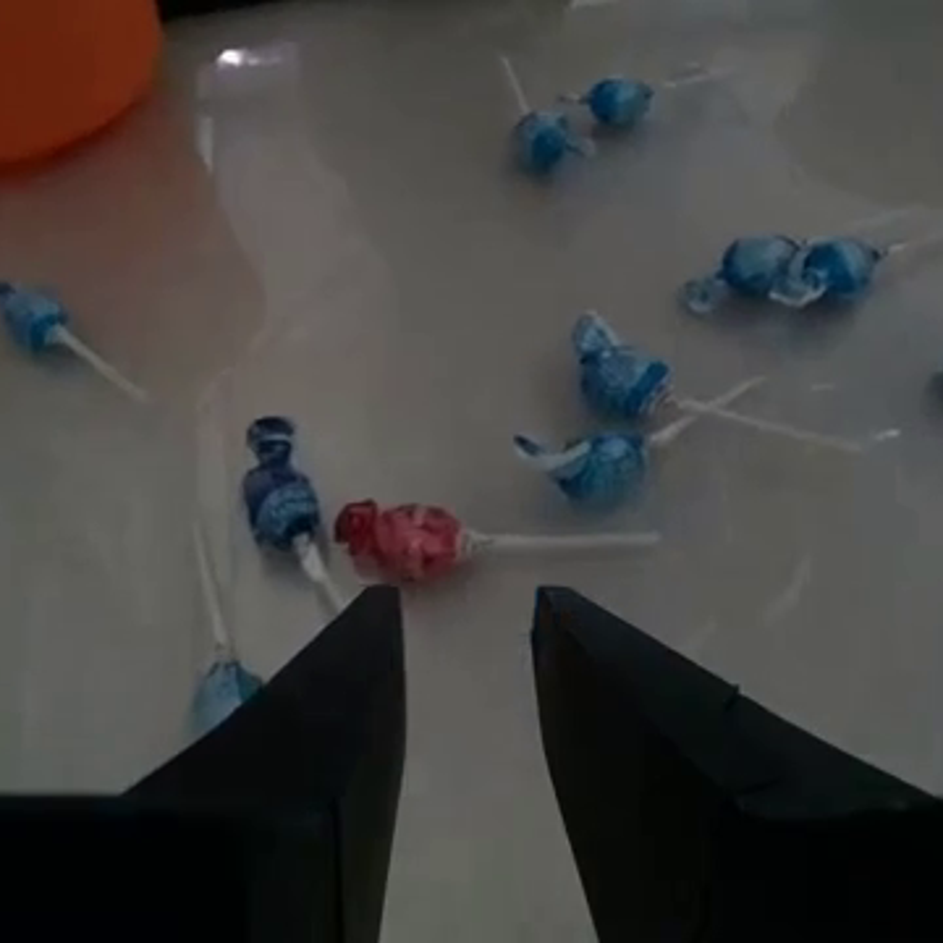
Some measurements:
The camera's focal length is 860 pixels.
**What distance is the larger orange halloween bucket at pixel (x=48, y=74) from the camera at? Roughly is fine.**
342mm

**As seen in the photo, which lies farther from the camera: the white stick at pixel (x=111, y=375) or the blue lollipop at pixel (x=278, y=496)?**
the white stick

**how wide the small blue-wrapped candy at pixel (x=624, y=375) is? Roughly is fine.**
20mm

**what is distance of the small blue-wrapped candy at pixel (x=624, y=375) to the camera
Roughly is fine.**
243mm

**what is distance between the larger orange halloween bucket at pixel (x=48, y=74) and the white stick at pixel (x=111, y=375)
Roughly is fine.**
154mm

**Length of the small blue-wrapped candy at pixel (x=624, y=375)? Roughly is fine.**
31mm

